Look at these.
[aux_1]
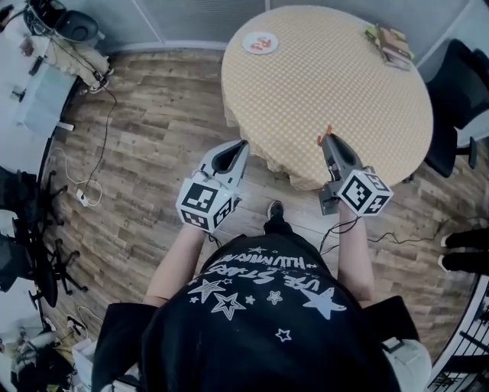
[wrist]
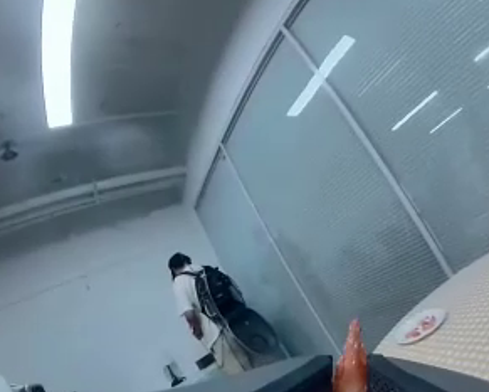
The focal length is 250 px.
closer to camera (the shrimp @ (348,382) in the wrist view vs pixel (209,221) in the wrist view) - The shrimp @ (348,382) in the wrist view.
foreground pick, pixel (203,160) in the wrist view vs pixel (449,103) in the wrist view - Pixel (449,103) in the wrist view.
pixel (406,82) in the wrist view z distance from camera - 37 inches.
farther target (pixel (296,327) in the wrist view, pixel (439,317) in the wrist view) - Pixel (296,327) in the wrist view.
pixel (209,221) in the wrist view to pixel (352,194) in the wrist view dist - 75 inches.
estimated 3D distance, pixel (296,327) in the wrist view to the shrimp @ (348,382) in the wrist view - 85 inches.
